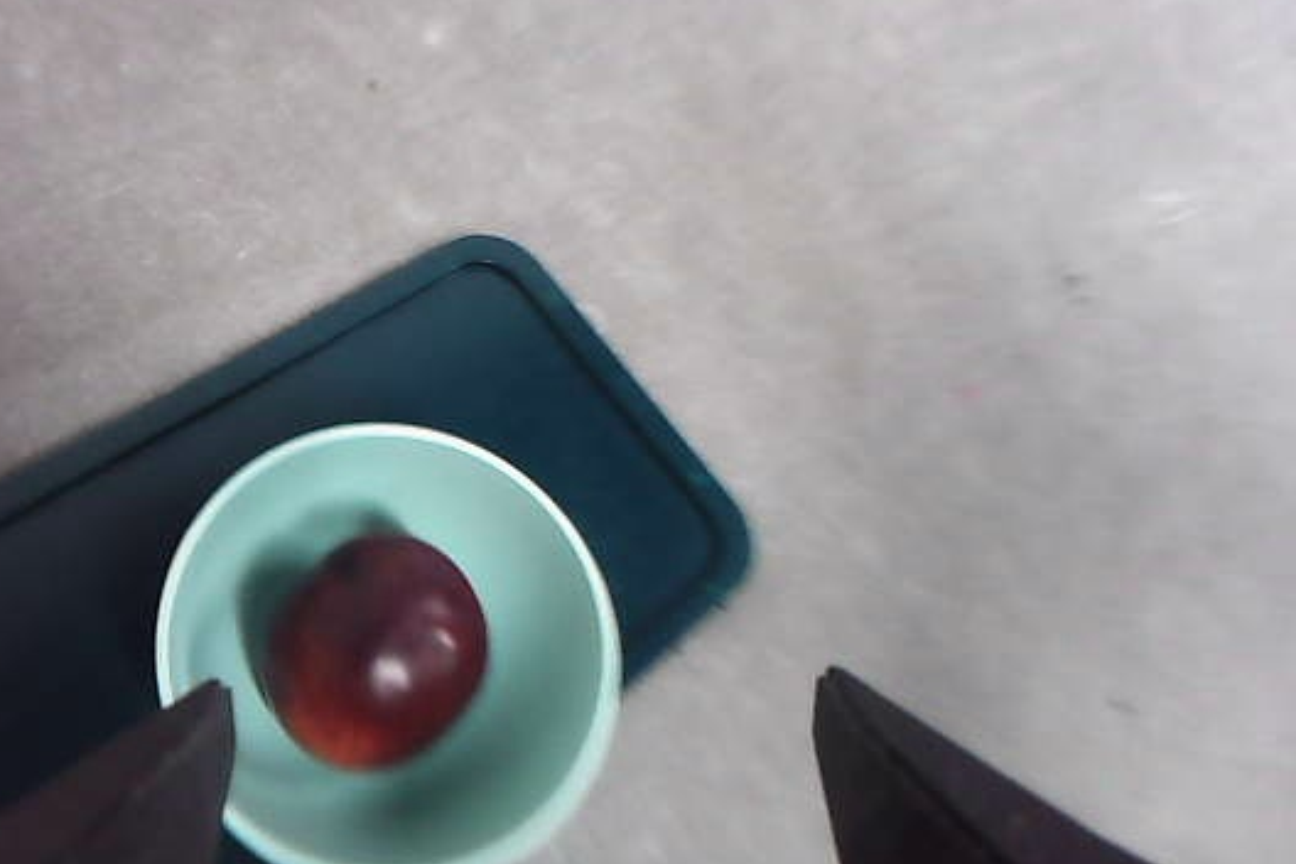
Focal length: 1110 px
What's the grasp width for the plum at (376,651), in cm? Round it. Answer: Probably around 6 centimeters.
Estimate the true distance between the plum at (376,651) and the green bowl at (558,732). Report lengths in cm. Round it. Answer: approx 6 centimeters
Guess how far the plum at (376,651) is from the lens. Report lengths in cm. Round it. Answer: Maybe 30 centimeters.
